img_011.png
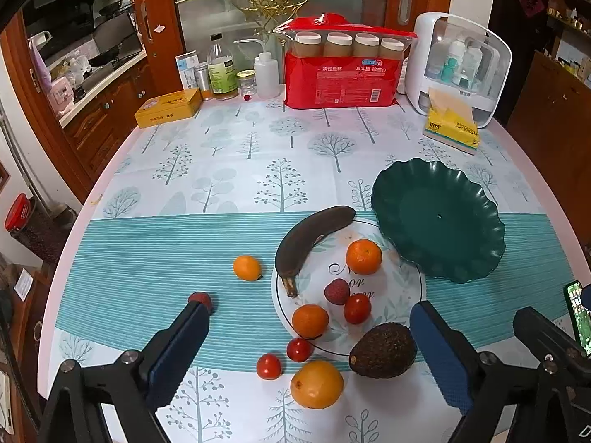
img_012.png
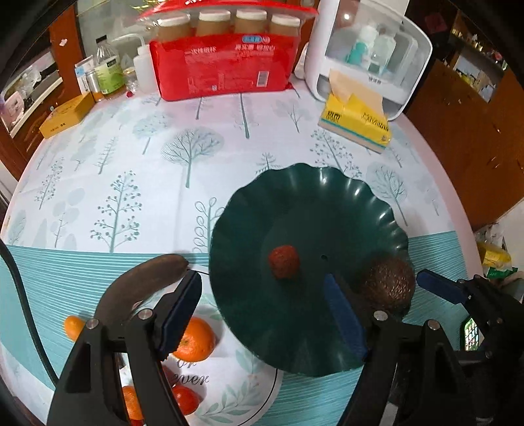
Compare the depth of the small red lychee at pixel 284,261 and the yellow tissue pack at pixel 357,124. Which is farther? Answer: I think the yellow tissue pack.
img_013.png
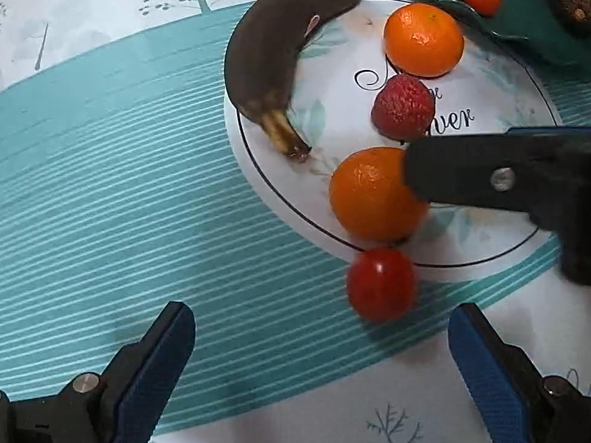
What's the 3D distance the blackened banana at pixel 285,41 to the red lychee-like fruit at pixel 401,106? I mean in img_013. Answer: About 6.9 cm apart.
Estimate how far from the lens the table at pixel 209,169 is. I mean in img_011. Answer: About 44.6 cm from the camera.
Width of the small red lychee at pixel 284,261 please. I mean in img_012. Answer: Around 2.9 cm, I'd say.
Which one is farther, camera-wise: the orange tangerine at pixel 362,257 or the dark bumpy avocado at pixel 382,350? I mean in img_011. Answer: Looks like the orange tangerine.
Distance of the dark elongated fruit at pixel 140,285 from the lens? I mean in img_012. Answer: Looks like 16.1 cm.
